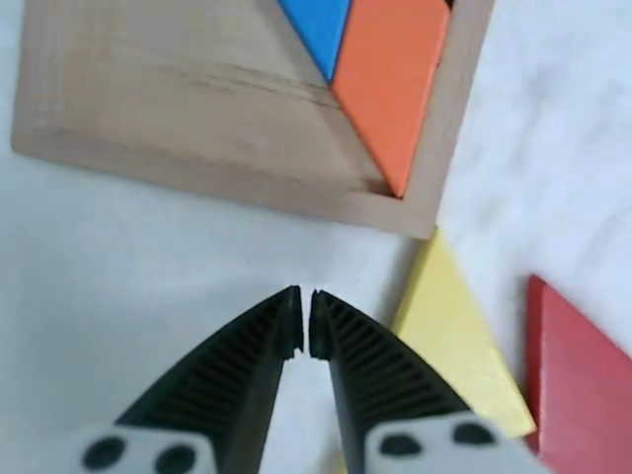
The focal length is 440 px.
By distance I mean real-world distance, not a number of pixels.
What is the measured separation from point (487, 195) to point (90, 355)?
13.3 cm

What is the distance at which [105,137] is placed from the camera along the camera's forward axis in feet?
0.427

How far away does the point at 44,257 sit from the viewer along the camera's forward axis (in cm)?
13.9

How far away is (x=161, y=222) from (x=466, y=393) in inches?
4.08

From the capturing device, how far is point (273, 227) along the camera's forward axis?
132mm

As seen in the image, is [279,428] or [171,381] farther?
[279,428]

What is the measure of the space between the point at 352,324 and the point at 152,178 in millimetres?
72

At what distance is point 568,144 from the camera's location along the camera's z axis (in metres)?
0.123

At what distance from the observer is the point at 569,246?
0.128 metres

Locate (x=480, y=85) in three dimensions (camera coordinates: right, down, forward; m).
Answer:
(0.042, -0.041, 0.122)

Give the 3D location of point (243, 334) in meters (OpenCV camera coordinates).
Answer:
(-0.020, 0.023, 0.107)

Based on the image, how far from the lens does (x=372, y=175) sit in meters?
0.126

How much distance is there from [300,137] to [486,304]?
0.073 meters

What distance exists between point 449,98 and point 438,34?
16 mm

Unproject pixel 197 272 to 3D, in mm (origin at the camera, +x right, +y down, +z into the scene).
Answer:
(-39, 11, 137)

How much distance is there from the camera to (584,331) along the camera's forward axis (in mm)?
125

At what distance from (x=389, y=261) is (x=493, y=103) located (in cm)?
5.2

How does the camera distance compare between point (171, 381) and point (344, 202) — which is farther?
point (344, 202)

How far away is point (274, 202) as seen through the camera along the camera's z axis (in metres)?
0.129

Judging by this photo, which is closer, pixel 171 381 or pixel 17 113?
pixel 171 381

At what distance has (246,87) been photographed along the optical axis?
0.126 m
